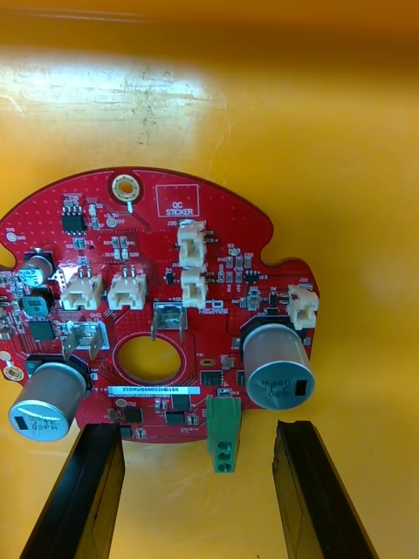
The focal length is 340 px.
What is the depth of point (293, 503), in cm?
8.2
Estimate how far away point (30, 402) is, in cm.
8.6
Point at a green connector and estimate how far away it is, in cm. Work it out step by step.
Position in the image: (223, 432)
Endpoints: (223, 396), (223, 472)
Span in the image = 472 - 396 = 76 px
Actual span ≈ 2.2 cm
Distance = focal length * actual span / span in the image = 340 * 2.2 / 76 = 9.8 cm
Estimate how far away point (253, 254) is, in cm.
8.2
